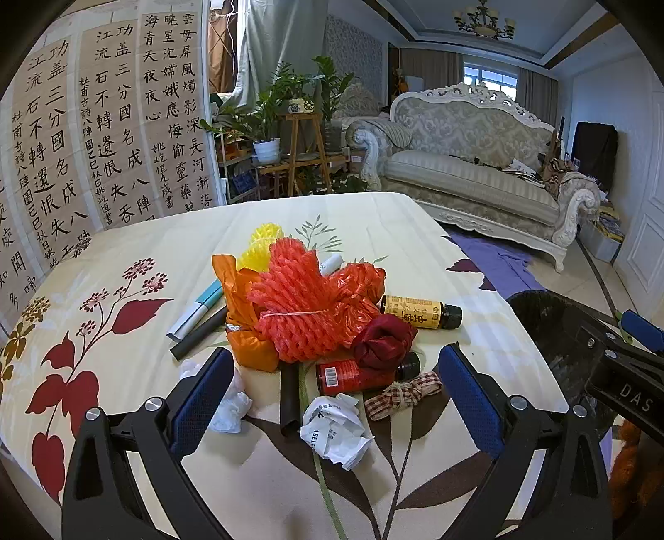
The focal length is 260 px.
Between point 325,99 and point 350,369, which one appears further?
point 325,99

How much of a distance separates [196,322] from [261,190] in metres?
1.598

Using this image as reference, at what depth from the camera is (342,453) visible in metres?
0.120

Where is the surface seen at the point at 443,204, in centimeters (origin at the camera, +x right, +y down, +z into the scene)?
(73.3, -50.8, 156.5)

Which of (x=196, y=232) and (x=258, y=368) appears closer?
(x=258, y=368)

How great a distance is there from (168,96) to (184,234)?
0.886 meters

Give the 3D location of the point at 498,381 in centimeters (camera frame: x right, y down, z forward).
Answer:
(13.1, 8.2, 16.2)

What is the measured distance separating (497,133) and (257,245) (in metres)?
2.287

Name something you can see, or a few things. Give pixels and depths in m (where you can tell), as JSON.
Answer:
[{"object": "marker", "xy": [199, 328], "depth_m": 0.201}, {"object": "calligraphy screen", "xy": [84, 137]}, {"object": "floral tablecloth", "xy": [124, 258], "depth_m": 0.316}]

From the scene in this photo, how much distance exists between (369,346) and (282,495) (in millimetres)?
109

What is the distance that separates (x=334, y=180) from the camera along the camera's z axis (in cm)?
168.3

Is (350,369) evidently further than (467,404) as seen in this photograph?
Yes

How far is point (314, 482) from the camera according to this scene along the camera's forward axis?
0.116 m

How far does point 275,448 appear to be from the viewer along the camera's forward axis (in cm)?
13.3

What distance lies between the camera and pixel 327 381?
0.154 meters

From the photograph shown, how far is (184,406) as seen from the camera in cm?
6.3

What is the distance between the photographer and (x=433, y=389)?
0.154 metres

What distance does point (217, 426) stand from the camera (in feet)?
0.429
